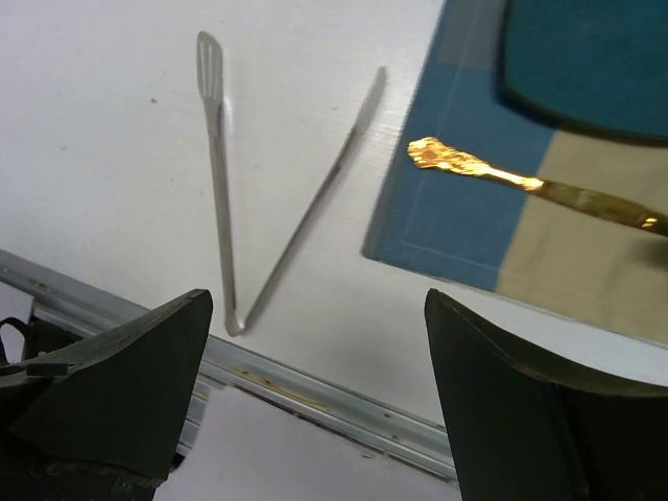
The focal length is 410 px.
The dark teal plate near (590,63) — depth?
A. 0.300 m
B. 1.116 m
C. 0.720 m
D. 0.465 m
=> A. 0.300 m
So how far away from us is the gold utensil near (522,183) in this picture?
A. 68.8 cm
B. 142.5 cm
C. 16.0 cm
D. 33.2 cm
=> D. 33.2 cm
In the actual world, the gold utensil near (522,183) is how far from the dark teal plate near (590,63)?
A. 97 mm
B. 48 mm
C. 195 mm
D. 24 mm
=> A. 97 mm
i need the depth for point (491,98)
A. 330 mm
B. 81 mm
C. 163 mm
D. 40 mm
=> A. 330 mm
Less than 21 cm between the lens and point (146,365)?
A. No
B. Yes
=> B. Yes
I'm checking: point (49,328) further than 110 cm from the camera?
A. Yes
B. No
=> B. No
